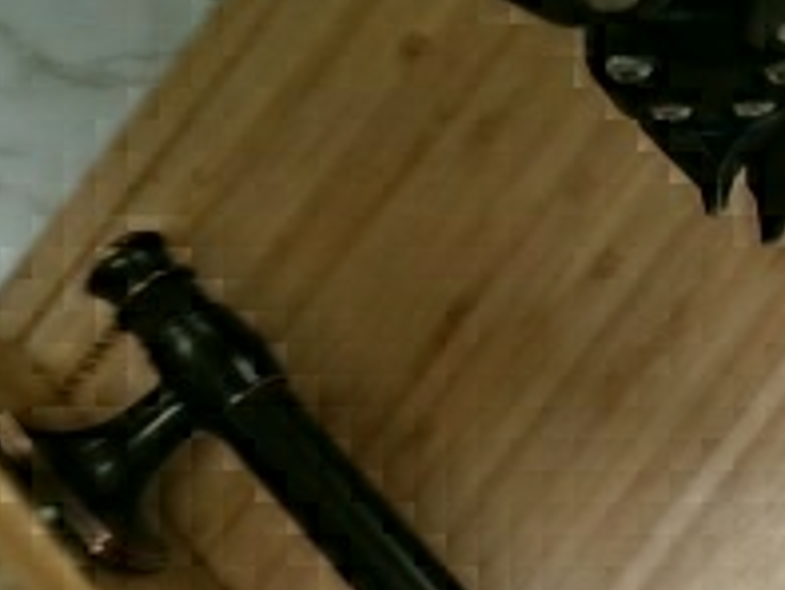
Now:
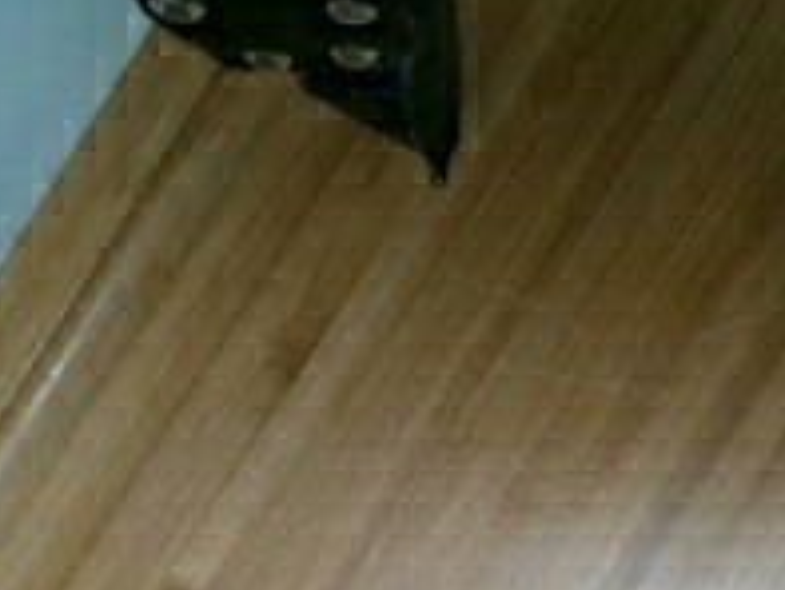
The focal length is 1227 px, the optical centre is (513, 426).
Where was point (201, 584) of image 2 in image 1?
[431, 31]
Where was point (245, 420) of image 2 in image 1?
out of view
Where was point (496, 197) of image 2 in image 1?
out of view
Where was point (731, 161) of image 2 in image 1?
out of view
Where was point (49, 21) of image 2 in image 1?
out of view
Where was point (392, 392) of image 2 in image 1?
out of view
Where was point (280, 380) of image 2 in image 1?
out of view
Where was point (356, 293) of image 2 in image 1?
out of view
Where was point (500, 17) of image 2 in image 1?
out of view
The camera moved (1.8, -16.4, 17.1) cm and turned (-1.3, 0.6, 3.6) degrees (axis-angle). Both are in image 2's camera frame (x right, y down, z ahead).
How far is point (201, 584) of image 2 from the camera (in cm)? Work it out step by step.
Match in image 1: (431, 31)
Lens distortion: small
Without the rotation = (431, 31) rotated by (1.3, -0.6, -3.6) degrees = (392, 6)
Disparity in y = 6 - 584 = -578 px
Pixels from centre = 6 - 426 = -420 px
Depth = (focal length * move down - pixels from centre * move ahead) / disparity = (1227 * (-16.4) - (-420) * 17.1) / (-578) = (-20122.8 - (-7182)) / (-578) = -12940.8 / (-578) = 22.4 cm
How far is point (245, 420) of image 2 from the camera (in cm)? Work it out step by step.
Match in image 1: out of view, so can't triangulate
Depth: about 22.7 cm
